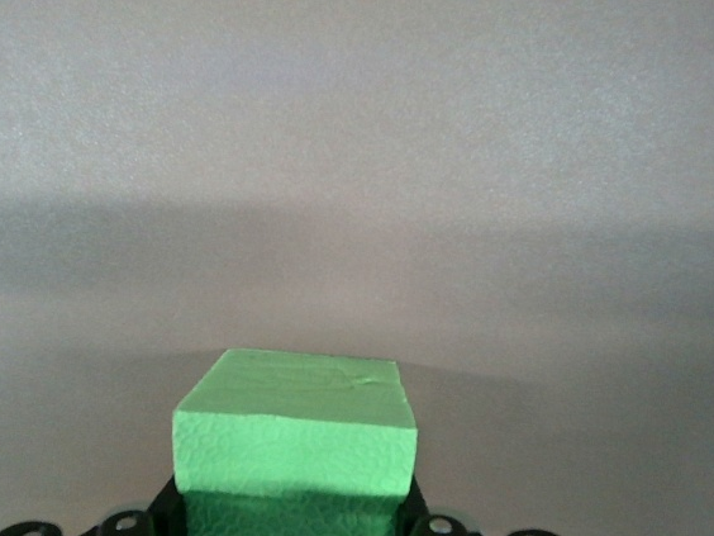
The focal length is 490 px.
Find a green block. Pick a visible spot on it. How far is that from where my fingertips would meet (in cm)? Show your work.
Where the fingertips would meet: at (297, 493), depth ≈ 16.4 cm
Green block: at (294, 445), depth ≈ 12.3 cm
Forward = object depth - fingertip depth = 12.3 - 16.4 = -4.1 cm
Right of the fingertips ≈ 0.2 cm
Down from the fingertips ≈ -2.8 cm
Distance = √(forward² + right² + down²) = √((-4.1)² + 0.2² + (-2.8)²) = 5.0 cm
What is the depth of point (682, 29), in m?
0.14
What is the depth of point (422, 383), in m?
0.18
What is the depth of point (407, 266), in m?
0.17
